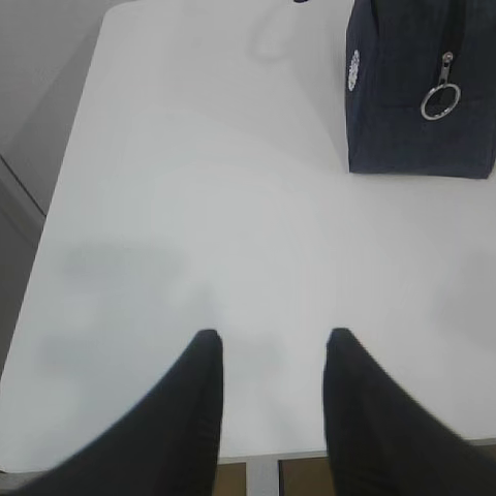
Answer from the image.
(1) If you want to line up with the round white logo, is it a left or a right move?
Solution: Right!
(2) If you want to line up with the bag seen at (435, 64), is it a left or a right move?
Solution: Right!
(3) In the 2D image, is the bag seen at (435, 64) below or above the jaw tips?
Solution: The bag seen at (435, 64) appears above the jaw tips in the 2D image.
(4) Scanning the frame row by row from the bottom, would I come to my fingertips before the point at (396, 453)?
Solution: No.
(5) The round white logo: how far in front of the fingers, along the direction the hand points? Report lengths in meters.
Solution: Close to 0.372 meters.
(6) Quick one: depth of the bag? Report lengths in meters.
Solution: I'd say 0.364 meters.
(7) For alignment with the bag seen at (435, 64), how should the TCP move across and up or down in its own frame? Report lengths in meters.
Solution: It's 0.118 meters to the right and 0.056 meters up in the gripper's frame.
